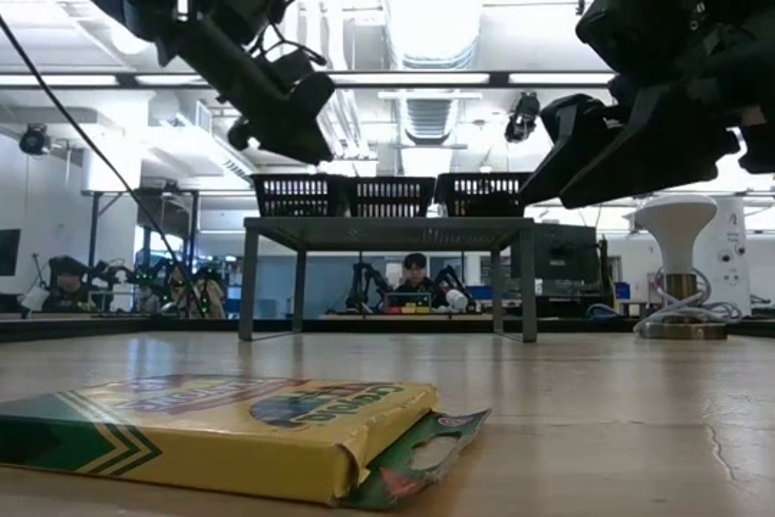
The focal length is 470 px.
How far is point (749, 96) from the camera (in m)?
0.231
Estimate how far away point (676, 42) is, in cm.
26.7
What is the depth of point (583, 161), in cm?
32.1
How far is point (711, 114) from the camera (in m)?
0.240
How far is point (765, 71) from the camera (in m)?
0.202
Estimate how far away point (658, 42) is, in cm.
26.6
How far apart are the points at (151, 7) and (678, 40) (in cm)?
47.1
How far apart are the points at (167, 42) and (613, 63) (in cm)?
42.5
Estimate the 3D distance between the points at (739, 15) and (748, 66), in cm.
12.1
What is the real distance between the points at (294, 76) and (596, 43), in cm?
37.5
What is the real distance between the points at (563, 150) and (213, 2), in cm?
42.7
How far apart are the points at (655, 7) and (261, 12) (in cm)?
42.8
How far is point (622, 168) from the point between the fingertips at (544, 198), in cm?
4.7
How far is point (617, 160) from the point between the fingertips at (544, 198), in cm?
4.7
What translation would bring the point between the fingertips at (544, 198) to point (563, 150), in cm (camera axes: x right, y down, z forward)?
2.0, -3.6, 2.8
